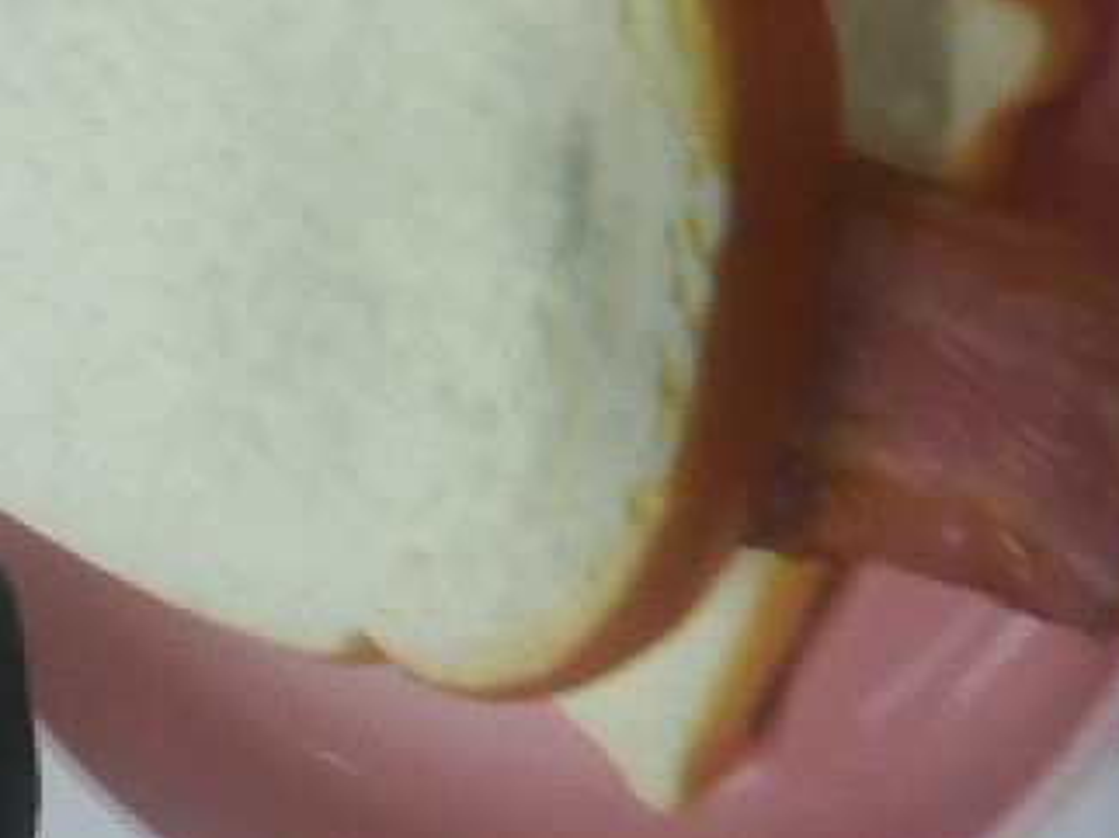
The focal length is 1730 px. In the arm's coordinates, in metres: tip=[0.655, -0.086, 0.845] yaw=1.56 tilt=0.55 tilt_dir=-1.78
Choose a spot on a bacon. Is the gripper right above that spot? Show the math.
Bacon: pixel (1006, 415)
Going straight down, the gripper lands at: (885, 370)
Offset right in the image ~ 0.012 m
Offset up in the image ~ -0.003 m
Image right, in the arm's axes = (cos(yaw), sin(yaw)) = (cos(1.56), sin(1.56)) = (0.011, 1.000)
Image up, in the arm's axes = (-sin(yaw), cos(yaw)) = (-1.000, 0.011)
Move = offset right * image right + offset up * image up = 0.012 * (0.011, 1.000) + (-0.003) * (-1.000, 0.011) = (0.003, 0.012) m
Goal = tip + move = (0.655, -0.086) + (0.003, 0.012) = (0.658, -0.074) m
Distance to move = sqrt(0.003**2 + 0.012**2) = 0.012 m
Lined up (within 0.02 m)? 0.012 < 0.02, so yes
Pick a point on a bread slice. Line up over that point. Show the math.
Bread slice: pixel (338, 133)
Going straight down, the gripper lands at: (885, 370)
Offset right in the image ~ -0.051 m
Offset up in the image ~ 0.023 m
Image right, in the arm's axes = (cos(yaw), sin(yaw)) = (cos(1.56), sin(1.56)) = (0.011, 1.000)
Image up, in the arm's axes = (-sin(yaw), cos(yaw)) = (-1.000, 0.011)
Move = offset right * image right + offset up * image up = -0.051 * (0.011, 1.000) + 0.023 * (-1.000, 0.011) = (-0.024, -0.051) m
Goal = tip + move = (0.655, -0.086) + (-0.024, -0.051) = (0.631, -0.137) m
Distance to move = sqrt((-0.024)**2 + (-0.051)**2) = 0.056 m
Lined up before the move (within 0.02 m)? 0.056 >= 0.02, so no
